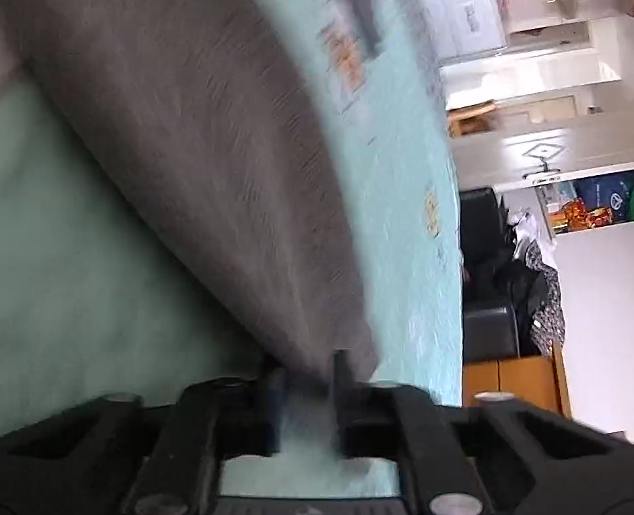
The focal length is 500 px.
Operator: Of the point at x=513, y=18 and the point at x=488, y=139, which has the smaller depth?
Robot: point at x=513, y=18
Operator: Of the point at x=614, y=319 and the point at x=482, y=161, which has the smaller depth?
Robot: point at x=614, y=319
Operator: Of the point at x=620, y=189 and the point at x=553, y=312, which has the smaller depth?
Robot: point at x=553, y=312
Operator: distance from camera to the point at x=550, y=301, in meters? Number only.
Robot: 1.70
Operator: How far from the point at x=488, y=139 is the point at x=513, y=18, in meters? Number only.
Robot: 0.95
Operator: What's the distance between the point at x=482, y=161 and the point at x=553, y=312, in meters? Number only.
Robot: 1.60
